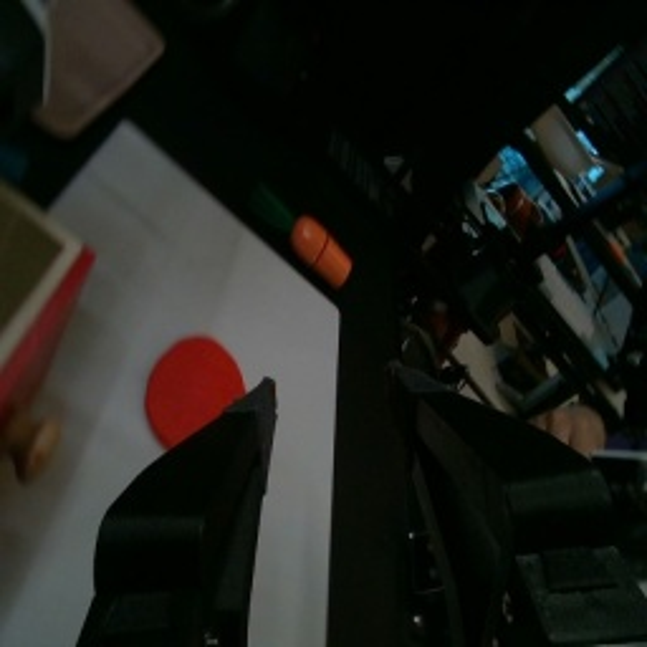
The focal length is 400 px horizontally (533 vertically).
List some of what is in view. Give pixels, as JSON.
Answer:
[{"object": "red dough", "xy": [195, 393]}, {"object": "white board", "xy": [180, 256]}]

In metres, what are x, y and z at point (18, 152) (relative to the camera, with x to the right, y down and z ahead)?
(-0.214, -0.091, 0.275)

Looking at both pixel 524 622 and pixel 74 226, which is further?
pixel 74 226

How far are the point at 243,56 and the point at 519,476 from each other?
539mm

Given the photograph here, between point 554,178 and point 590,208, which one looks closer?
point 590,208

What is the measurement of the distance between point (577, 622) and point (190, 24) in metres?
0.571

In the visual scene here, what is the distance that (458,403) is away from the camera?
0.106 metres

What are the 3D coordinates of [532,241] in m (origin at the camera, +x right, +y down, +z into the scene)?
(0.340, -0.102, 0.641)

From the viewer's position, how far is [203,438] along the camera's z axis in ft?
0.326

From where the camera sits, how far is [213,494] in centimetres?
7.7

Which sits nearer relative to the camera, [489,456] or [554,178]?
[489,456]

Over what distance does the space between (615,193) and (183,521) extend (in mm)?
685

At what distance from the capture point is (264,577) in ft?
0.853

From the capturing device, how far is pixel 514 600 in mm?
72

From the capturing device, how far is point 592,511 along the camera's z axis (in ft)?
0.235

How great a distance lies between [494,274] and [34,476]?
24.51 inches

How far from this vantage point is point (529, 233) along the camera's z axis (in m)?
0.647

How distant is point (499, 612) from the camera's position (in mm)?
79
